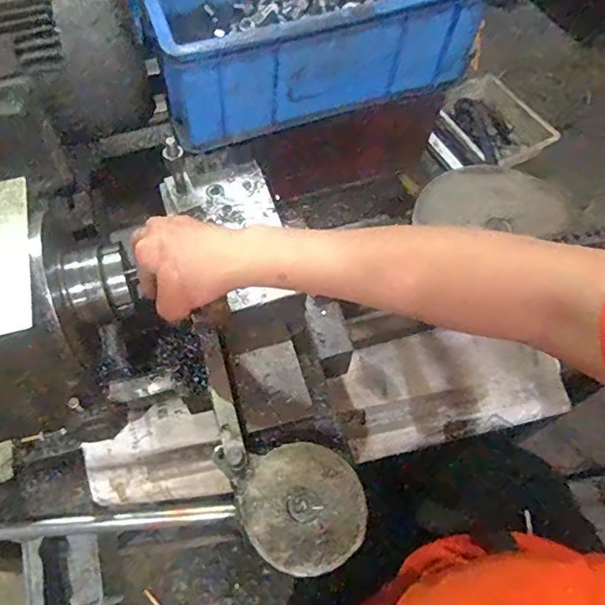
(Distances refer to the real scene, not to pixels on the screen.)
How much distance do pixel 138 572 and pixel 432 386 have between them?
91.0 centimetres

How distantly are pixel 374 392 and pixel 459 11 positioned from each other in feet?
1.483

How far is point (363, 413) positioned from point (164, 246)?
0.350m

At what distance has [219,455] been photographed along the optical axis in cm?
45.8

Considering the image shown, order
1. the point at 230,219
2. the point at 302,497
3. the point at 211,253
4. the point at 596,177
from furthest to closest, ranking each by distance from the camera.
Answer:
the point at 596,177 → the point at 230,219 → the point at 302,497 → the point at 211,253

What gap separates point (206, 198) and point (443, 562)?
442 millimetres

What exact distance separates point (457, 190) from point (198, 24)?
1.473ft

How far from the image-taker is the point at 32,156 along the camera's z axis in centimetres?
59.3

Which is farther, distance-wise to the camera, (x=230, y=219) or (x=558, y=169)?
(x=558, y=169)

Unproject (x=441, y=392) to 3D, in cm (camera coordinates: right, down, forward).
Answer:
(16.5, 10.8, 65.2)

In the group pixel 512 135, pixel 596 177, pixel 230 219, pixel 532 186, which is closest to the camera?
pixel 230 219

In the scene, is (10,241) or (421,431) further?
(421,431)

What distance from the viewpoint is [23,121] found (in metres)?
0.570

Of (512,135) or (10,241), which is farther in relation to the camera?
(512,135)

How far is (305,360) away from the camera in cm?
52.4

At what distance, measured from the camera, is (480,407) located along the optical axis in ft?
2.152

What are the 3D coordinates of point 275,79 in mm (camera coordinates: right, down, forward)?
(-32, -257, 594)

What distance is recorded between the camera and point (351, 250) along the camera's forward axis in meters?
0.367

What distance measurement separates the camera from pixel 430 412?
0.653 m

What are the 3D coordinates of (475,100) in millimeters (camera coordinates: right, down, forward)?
(289, -342, 910)

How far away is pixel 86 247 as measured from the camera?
2.290 ft

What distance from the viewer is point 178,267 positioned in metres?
0.399

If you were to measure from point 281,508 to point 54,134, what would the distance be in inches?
20.00
